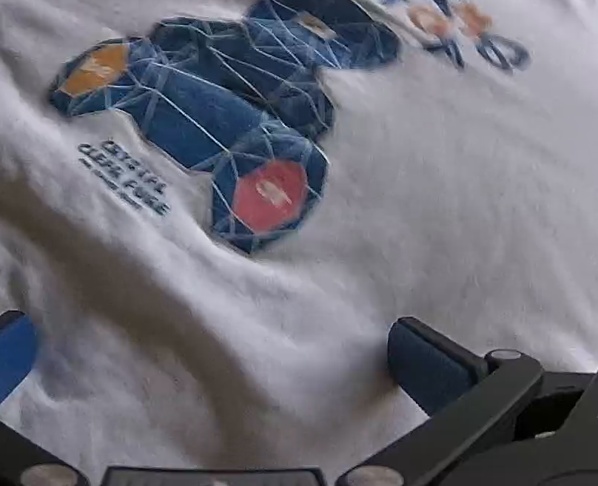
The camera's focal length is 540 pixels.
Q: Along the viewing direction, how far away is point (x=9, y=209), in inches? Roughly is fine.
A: Looks like 6 in.
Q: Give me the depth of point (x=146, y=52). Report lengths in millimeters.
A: 188 mm.
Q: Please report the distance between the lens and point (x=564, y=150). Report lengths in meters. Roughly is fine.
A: Approximately 0.20 m.
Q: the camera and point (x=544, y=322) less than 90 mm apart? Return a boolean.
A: False
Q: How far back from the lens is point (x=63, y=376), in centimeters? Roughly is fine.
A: Point (x=63, y=376) sits about 14 cm away.
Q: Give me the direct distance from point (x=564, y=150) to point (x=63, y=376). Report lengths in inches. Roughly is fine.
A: Around 8 in.
